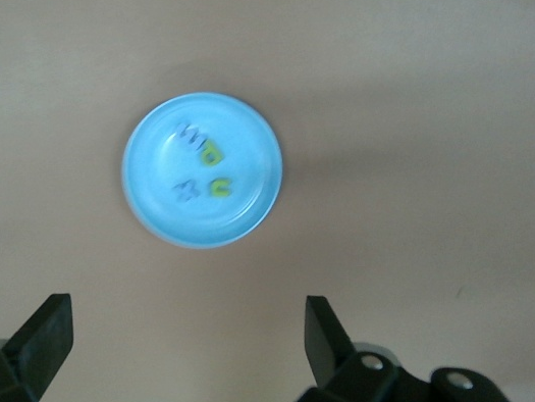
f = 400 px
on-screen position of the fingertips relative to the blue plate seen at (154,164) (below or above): below
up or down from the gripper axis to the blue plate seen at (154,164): up
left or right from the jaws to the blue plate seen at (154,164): left
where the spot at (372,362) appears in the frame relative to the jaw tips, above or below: below
